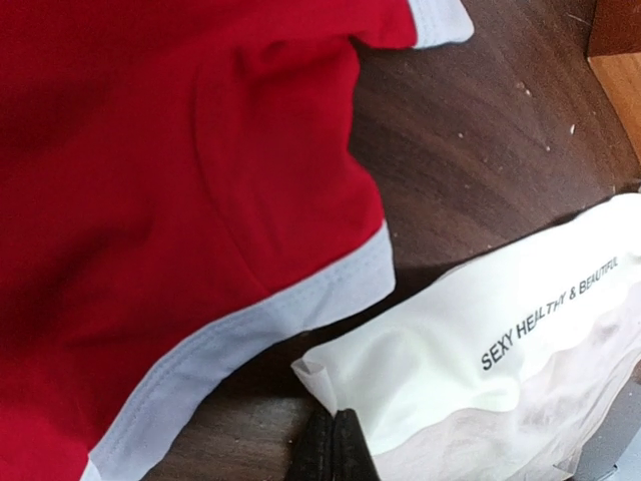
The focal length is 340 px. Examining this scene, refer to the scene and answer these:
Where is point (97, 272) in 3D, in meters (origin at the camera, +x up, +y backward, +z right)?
(-0.005, -0.064, -0.053)

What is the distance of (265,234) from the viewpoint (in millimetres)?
73

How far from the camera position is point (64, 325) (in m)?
0.06

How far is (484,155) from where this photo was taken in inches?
3.99

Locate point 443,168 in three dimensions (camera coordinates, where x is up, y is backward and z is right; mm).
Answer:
(25, -98, 35)

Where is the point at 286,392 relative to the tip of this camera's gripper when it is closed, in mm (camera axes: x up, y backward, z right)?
(7, -8, -15)

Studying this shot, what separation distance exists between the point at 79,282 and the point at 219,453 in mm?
77

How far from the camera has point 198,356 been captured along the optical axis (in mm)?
84

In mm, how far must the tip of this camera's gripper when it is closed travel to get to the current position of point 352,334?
28

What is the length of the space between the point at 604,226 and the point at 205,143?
7.36 inches

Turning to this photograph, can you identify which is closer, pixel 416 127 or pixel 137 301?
pixel 137 301

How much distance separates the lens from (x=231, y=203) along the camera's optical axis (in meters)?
0.07

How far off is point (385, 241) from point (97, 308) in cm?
7.2

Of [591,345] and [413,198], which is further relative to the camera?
[591,345]

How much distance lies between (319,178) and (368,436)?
93 mm

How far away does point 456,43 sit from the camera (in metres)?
0.09

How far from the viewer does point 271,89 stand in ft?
0.22

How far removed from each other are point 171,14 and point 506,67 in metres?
0.10

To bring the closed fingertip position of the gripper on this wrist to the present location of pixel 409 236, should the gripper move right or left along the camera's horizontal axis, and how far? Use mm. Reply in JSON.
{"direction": "right", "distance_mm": 23}

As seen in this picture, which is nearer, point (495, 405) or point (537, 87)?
point (537, 87)

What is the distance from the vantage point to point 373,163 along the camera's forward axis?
9.0 centimetres

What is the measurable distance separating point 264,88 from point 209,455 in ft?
0.38

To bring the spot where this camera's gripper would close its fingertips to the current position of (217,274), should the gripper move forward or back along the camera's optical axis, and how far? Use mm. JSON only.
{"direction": "back", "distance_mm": 20}

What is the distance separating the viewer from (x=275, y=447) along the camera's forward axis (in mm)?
107

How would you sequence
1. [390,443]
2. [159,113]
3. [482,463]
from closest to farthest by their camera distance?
[159,113]
[390,443]
[482,463]

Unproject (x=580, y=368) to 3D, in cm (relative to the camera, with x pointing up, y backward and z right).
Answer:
(-7.8, -17.2, 16.6)

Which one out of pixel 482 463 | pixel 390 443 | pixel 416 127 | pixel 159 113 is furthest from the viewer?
pixel 482 463
